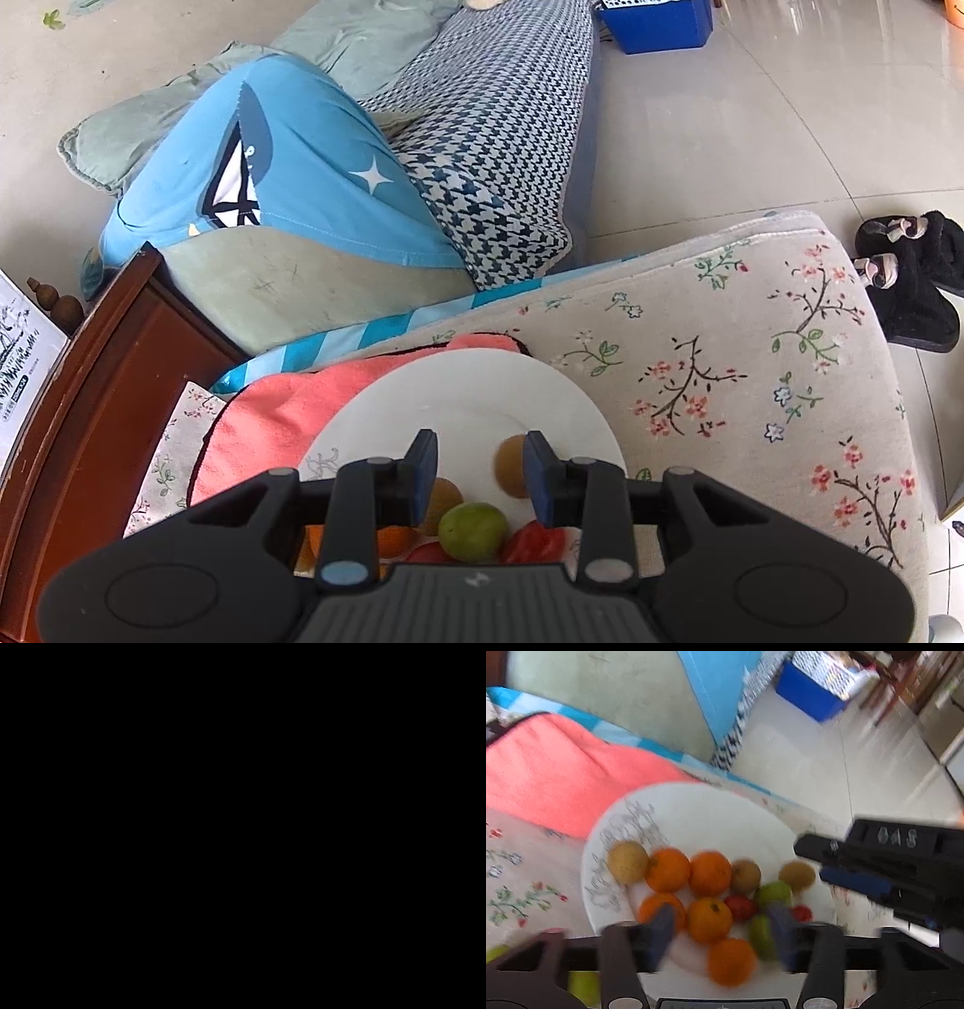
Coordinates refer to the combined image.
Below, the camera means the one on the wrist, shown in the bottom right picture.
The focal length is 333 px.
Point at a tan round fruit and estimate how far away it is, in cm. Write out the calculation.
Pixel: (628, 863)
Edges: (617, 841), (639, 881)
Size in pixels = √((639 − 617)² + (881 − 841)²) = 46 px
Actual size ≈ 2.9 cm
Distance from the camera = focal length × actual size / size in pixels = 333 × 2.9 / 46 = 21.0 cm
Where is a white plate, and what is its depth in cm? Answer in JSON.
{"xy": [706, 816], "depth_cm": 29.1}
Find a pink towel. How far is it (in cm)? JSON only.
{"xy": [559, 780], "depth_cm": 23.9}
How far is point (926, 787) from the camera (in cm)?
182.7
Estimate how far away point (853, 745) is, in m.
1.66
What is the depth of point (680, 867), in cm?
21.6
